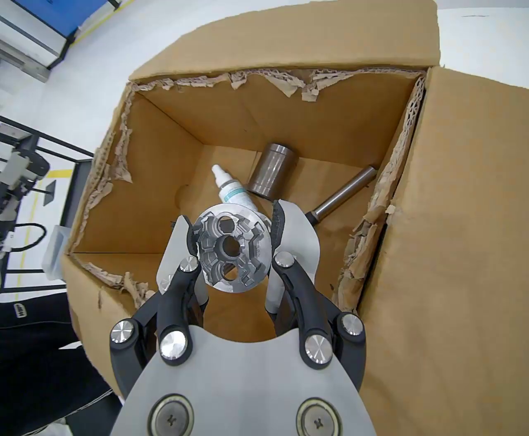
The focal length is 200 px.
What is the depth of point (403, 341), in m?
0.09
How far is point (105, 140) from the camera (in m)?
0.25
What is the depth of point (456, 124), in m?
0.09
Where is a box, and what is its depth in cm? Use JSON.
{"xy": [331, 81], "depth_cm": 13.9}
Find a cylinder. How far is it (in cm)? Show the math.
Location: (278, 161)
Opposite edges: (260, 196), (285, 146)
Size in pixels = sqrt((285 - 260)^2 + (196 - 146)^2) = 56 px
True size ≈ 7.4 cm
Distance = focal length * true size / size in pixels = 200 * 7.4 / 56 = 26.4 cm
